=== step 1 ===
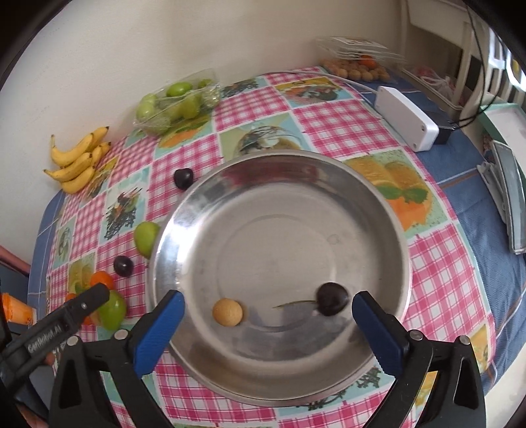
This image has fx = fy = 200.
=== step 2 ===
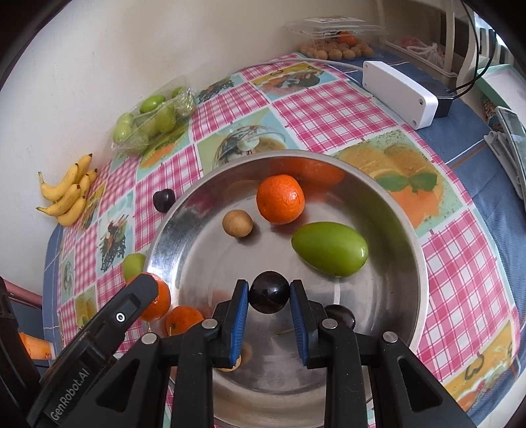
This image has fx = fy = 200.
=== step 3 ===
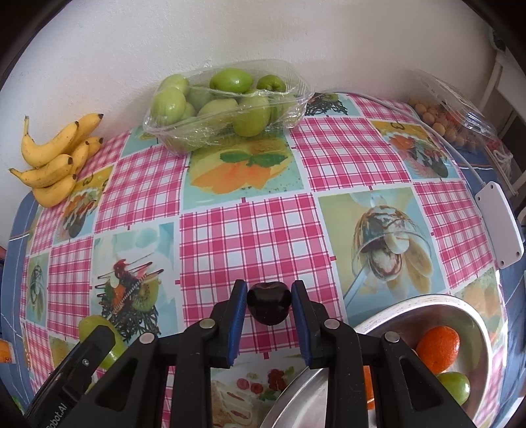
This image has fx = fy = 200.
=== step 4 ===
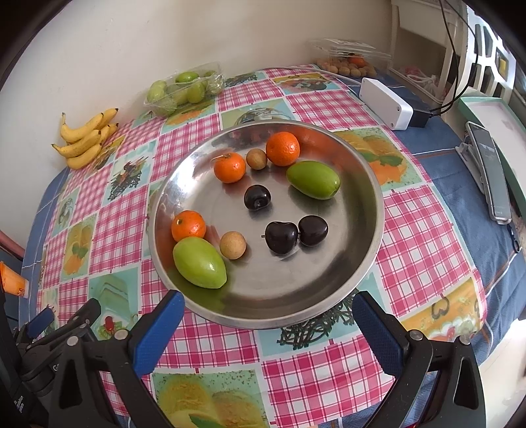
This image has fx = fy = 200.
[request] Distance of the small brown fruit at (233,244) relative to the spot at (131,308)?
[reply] ~14.6 centimeters
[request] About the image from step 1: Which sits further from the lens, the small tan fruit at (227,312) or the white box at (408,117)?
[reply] the white box
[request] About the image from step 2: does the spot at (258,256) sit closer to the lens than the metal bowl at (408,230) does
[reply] no
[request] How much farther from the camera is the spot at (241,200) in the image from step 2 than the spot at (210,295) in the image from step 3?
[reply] 4.5 centimeters
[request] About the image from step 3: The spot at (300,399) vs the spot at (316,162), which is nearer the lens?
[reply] the spot at (300,399)
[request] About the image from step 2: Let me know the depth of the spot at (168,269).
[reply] ~18.0 centimeters
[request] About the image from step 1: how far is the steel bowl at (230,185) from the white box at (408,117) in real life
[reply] ~25.5 centimeters
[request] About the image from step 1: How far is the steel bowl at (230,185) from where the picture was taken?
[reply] ~21.4 centimeters
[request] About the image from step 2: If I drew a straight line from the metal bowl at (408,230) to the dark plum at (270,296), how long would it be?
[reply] ~10.0 centimeters
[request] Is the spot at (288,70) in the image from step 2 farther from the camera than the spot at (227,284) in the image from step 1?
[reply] yes
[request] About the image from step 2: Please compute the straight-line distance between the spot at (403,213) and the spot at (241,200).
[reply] ~14.2 centimeters
